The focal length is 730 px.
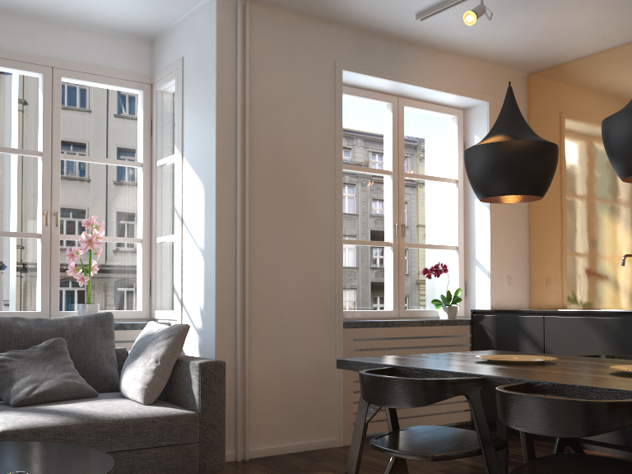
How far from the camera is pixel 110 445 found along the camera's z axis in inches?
127

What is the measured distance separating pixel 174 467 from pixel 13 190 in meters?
25.2

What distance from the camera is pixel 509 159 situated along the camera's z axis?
3186mm

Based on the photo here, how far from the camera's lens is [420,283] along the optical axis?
6052 centimetres

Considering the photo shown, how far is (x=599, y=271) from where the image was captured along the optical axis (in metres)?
5.43

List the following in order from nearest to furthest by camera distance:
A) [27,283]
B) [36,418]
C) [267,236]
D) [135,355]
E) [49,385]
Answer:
[36,418] < [49,385] < [135,355] < [267,236] < [27,283]

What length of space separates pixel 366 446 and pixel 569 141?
2.82 metres

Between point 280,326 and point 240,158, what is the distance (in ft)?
3.47

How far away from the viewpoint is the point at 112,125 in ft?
176

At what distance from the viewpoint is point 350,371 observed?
15.7 ft

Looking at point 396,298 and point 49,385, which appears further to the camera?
point 396,298

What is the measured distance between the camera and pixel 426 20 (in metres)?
4.89

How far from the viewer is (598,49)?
5.51 m

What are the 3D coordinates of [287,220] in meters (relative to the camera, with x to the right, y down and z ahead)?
(-0.18, -0.10, 4.60)

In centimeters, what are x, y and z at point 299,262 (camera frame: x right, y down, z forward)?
(-10, 17, 463)

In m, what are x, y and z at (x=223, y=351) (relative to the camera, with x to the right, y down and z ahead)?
(-0.55, 0.68, 4.26)

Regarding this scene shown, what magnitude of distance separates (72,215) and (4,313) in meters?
50.6

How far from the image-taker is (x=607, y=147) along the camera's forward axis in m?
2.83

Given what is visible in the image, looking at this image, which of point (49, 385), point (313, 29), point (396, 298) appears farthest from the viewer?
point (396, 298)

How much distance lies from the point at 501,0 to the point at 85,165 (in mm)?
51821

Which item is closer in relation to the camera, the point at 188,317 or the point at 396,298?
the point at 188,317

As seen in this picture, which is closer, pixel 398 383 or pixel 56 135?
pixel 398 383

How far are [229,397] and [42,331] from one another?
113 centimetres
